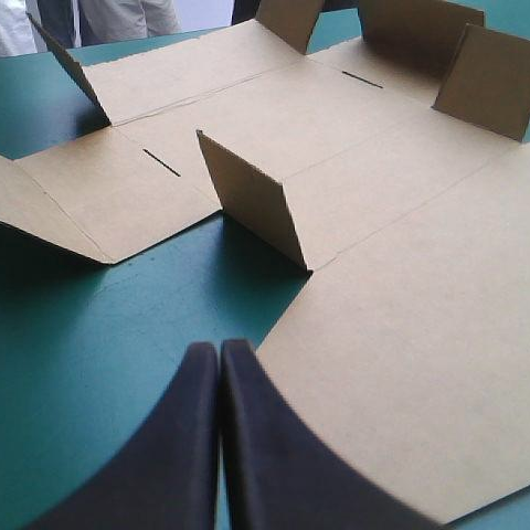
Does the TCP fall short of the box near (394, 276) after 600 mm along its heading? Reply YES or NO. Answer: NO.
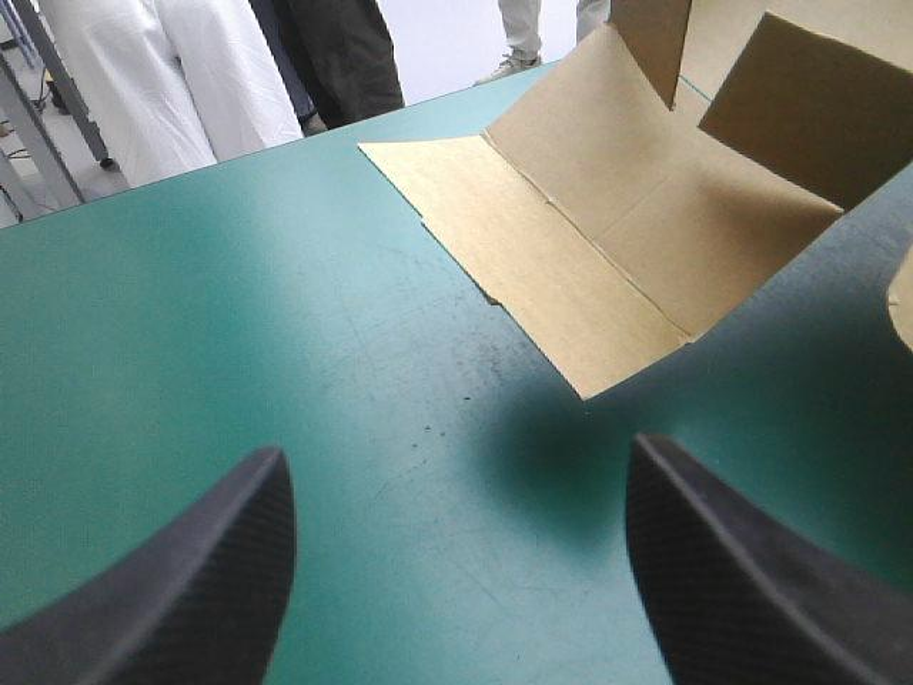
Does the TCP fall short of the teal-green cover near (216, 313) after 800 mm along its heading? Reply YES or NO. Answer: NO.
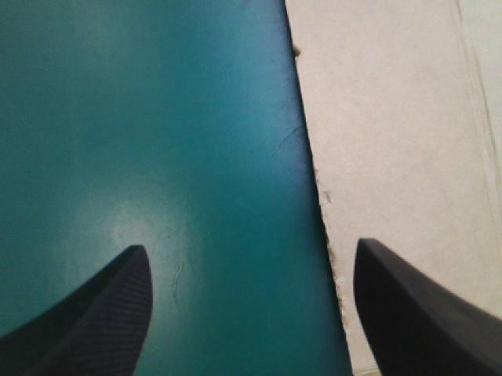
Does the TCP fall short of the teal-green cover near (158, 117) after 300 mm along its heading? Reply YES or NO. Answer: NO.
